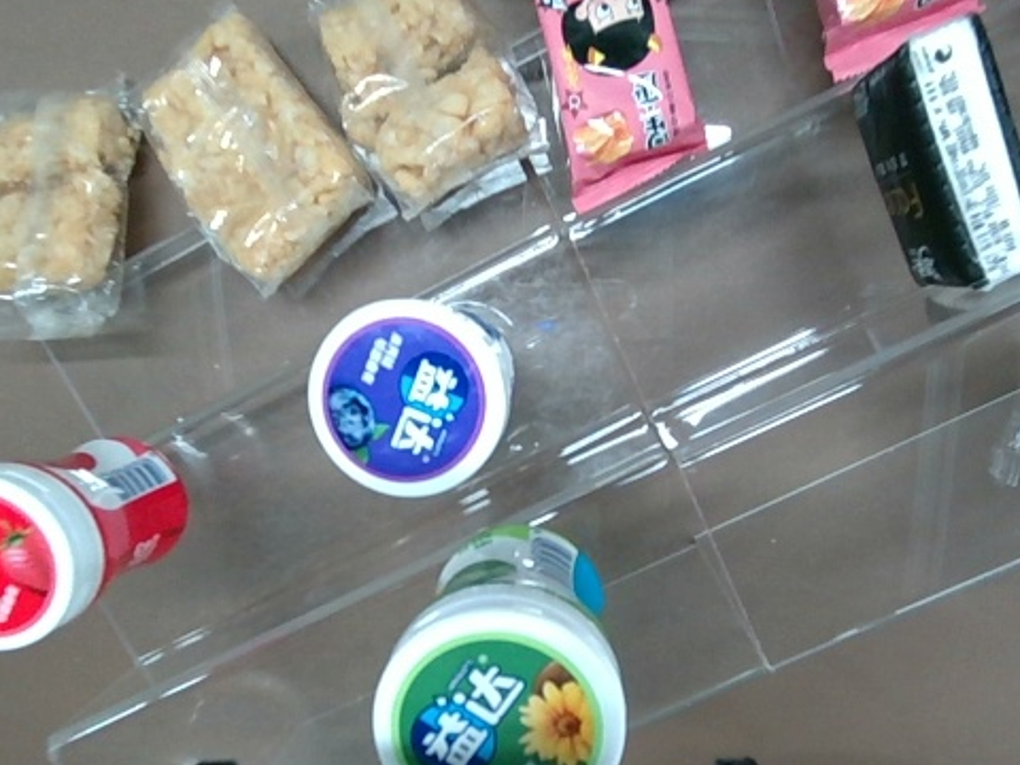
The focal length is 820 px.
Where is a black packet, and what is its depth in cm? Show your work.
Location: (936, 124)
Endpoints: (910, 40), (986, 286)
Apparent span = sqrt((986 - 910)**2 + (286 - 40)**2) = 257 px
Physical span ~ 7.2 cm
Distance from the camera = focal length * physical span / apparent span = 820 * 7.2 / 257 = 23.0 cm
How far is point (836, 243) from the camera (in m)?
0.368
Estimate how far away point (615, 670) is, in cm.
17.8
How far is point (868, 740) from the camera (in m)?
0.416
